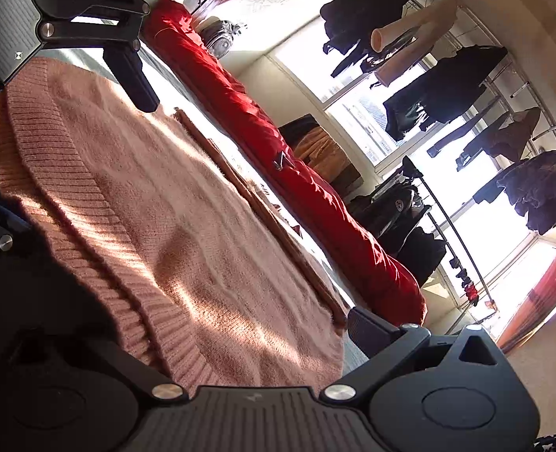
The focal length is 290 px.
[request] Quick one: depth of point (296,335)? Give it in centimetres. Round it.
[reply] Roughly 29 cm.
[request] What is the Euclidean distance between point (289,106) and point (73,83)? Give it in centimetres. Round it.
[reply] Roughly 255 cm.
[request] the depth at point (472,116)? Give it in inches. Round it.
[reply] Roughly 76 in.
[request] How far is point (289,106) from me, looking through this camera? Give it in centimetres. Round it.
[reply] Roughly 256 cm.
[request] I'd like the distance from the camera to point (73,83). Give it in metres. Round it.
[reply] Roughly 0.22 m.
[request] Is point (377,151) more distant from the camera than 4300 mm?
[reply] Nope.
